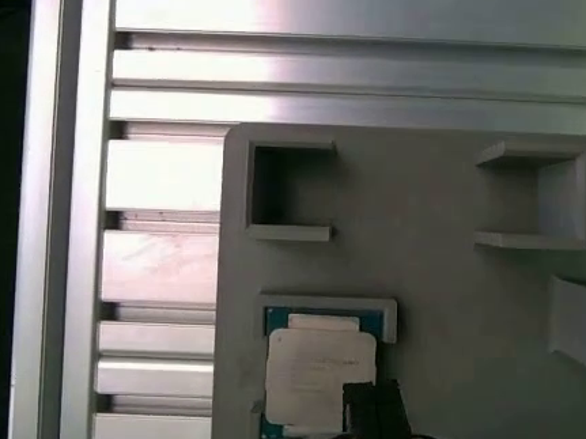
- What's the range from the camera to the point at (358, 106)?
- Around 23.5 cm.
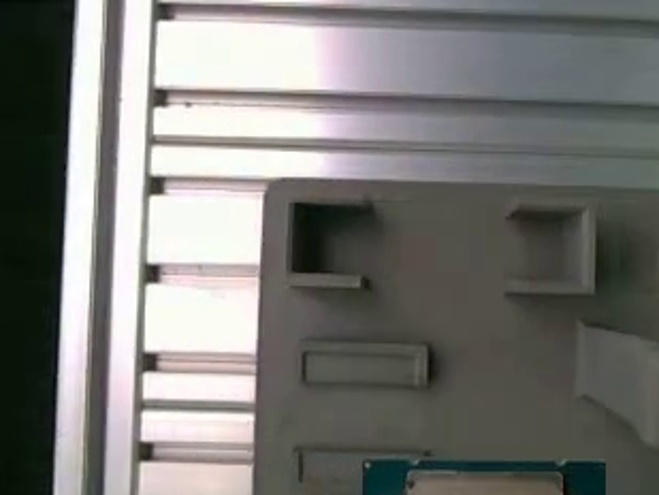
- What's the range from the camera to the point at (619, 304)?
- Around 36.6 cm.
